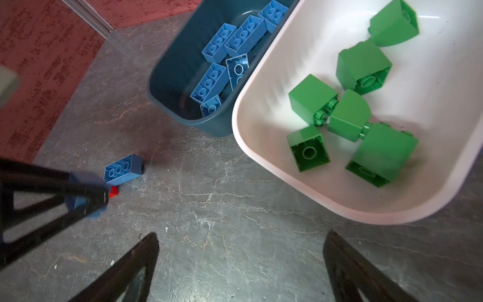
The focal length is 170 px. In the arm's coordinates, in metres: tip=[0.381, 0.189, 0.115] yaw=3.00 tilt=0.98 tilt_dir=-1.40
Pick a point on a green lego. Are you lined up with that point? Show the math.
Green lego: pixel (364, 65)
Spot straight below the gripper: (276, 238)
Gap right in the picture ≈ 0.111 m
Gap up in the picture ≈ 0.143 m
Picture right, in the arm's axes = (cos(yaw), sin(yaw)) = (cos(3.00), sin(3.00)) = (-0.990, 0.141)
Picture up, in the arm's axes = (-sin(yaw), cos(yaw)) = (-0.141, -0.990)
Move = gap right × picture right + gap up × picture up = 0.111 × (-0.990, 0.141) + 0.143 × (-0.141, -0.990) = (-0.130, -0.126) m
Goal = tip + move = (0.381, 0.189) + (-0.130, -0.126) = (0.251, 0.063) m
Distance to move = √((-0.130)² + (-0.126)²) = 0.181 m
Lined up (within 0.02 m)? 0.181 ≥ 0.02, so no
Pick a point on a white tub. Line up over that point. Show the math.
White tub: pixel (428, 101)
Spot straight below the gripper: (276, 238)
Gap right in the picture ≈ 0.160 m
Gap up in the picture ≈ 0.112 m
Picture right, in the arm's axes = (cos(yaw), sin(yaw)) = (cos(3.00), sin(3.00)) = (-0.990, 0.141)
Picture up, in the arm's axes = (-sin(yaw), cos(yaw)) = (-0.141, -0.990)
Move = gap right × picture right + gap up × picture up = 0.160 × (-0.990, 0.141) + 0.112 × (-0.141, -0.990) = (-0.174, -0.088) m
Goal = tip + move = (0.381, 0.189) + (-0.174, -0.088) = (0.207, 0.101) m
Distance to move = √((-0.174)² + (-0.088)²) = 0.195 m
Already lined up (within 0.02 m)? 0.195 ≥ 0.02, so no
